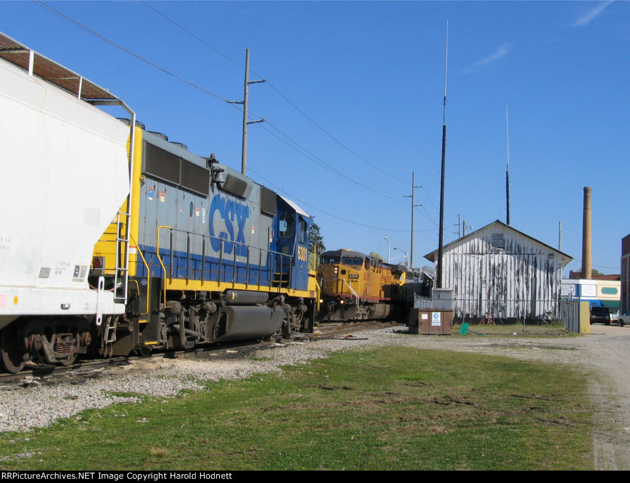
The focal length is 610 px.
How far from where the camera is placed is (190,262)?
1319 cm

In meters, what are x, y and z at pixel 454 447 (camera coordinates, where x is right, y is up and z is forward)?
(1.34, -1.98, 5.91)

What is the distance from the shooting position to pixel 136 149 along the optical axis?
1109cm

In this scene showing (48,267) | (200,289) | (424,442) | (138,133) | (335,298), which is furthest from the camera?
(335,298)

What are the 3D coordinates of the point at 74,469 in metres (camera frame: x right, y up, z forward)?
(-1.97, -1.86, 5.02)

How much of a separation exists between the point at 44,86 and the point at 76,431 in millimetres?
4096

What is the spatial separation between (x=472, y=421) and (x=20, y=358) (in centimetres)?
630

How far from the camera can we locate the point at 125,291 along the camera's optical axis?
9281 millimetres

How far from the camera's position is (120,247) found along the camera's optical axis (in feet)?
32.3

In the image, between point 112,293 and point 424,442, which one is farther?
point 112,293

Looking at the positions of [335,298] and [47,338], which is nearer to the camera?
[47,338]

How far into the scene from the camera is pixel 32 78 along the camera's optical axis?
7.30 m

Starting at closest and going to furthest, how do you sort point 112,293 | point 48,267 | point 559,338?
point 48,267 → point 112,293 → point 559,338

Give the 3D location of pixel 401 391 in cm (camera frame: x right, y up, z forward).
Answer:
(134, -233, 952)

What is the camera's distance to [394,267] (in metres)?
40.0

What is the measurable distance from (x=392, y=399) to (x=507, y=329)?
21.8 meters

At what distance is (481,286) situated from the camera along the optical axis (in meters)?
32.3

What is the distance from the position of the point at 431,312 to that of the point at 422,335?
3.55ft

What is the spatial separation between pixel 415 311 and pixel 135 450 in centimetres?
2057

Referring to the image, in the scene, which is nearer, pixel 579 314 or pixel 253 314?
pixel 253 314

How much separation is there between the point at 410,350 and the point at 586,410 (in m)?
9.08

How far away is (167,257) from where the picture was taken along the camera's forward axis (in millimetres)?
12500

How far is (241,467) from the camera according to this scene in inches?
205
